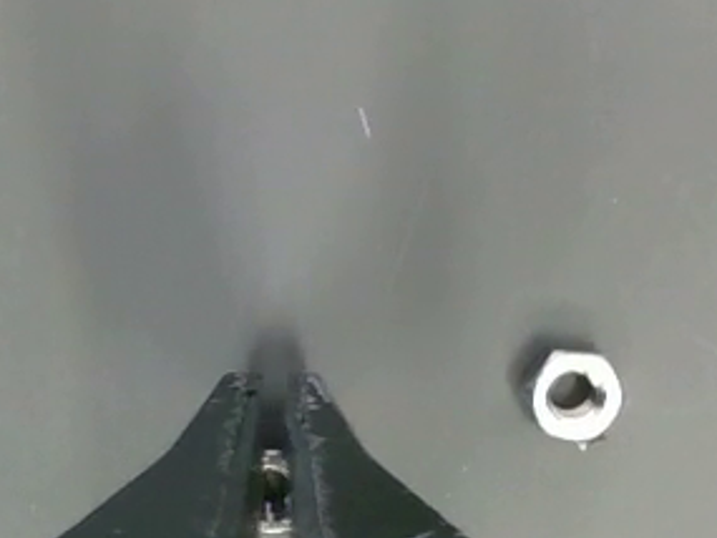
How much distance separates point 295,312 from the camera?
14.9 cm

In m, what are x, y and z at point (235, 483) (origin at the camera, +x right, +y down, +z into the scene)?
(-0.014, 0.025, 0.111)

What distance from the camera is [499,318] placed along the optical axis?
0.151m

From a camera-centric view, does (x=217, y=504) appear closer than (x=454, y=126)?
Yes

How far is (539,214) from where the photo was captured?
148 millimetres

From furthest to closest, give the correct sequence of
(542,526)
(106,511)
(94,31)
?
(542,526) → (94,31) → (106,511)

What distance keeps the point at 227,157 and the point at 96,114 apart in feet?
0.066

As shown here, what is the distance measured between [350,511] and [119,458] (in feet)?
0.231

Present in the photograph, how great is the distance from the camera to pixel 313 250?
147mm

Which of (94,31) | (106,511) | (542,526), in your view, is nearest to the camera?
(106,511)

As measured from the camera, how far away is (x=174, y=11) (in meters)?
0.139

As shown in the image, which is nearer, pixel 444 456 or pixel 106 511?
pixel 106 511

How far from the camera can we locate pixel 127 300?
14.7 centimetres

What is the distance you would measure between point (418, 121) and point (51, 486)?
80 millimetres

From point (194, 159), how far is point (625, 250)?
0.065 metres

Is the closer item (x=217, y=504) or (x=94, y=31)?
(x=217, y=504)

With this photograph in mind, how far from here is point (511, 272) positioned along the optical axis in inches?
5.90

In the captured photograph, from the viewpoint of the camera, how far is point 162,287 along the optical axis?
0.147 meters

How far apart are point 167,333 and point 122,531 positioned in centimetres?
6.5

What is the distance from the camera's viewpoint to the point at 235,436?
0.118 meters

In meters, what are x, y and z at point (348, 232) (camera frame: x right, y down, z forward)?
(-0.002, -0.005, 0.147)

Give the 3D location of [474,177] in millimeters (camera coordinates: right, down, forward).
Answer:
(17, -13, 147)
